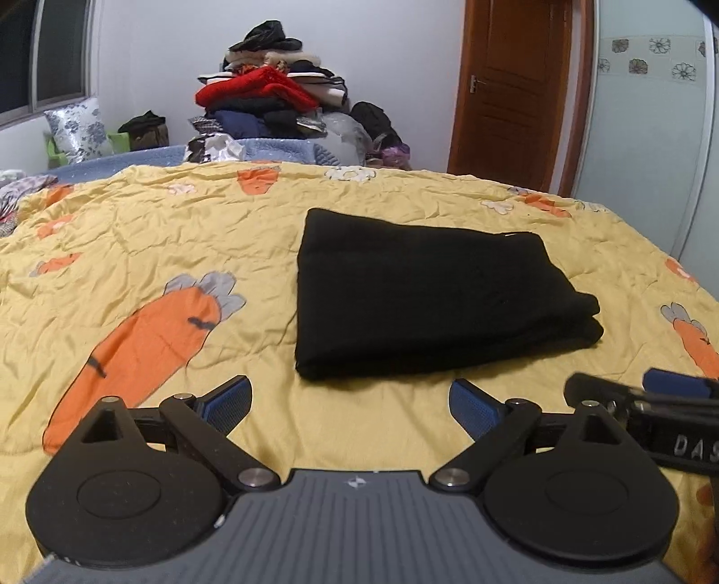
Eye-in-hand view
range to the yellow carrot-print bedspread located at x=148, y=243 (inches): 13.8
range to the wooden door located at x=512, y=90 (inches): 74.5
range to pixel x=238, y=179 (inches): 22.7
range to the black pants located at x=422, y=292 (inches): 10.1
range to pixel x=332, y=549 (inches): 1.6
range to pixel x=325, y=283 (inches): 10.3
